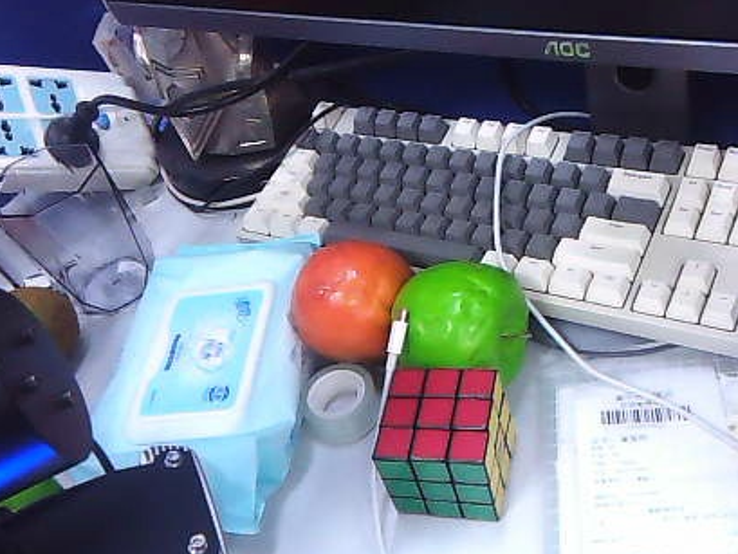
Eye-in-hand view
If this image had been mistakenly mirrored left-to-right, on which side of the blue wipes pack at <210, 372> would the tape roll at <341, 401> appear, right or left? left
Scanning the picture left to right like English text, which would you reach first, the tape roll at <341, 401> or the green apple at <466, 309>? the tape roll
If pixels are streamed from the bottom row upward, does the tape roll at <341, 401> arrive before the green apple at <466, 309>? yes
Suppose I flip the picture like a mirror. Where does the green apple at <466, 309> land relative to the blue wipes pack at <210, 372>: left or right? left
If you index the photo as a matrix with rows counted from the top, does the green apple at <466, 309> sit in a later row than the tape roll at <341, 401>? no
